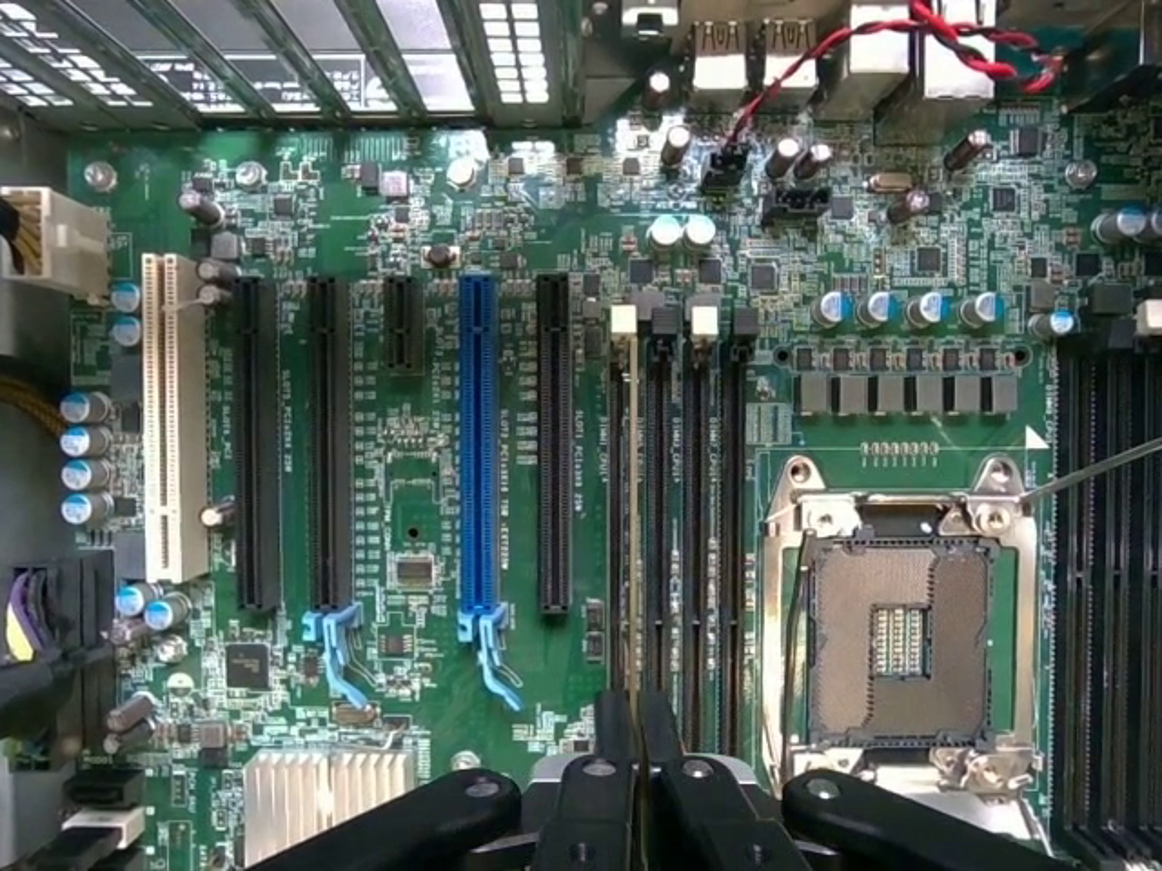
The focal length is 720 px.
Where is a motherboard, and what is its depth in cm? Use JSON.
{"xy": [474, 430], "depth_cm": 19.4}
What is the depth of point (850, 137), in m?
0.198
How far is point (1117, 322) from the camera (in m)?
0.182
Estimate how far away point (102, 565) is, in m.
0.196
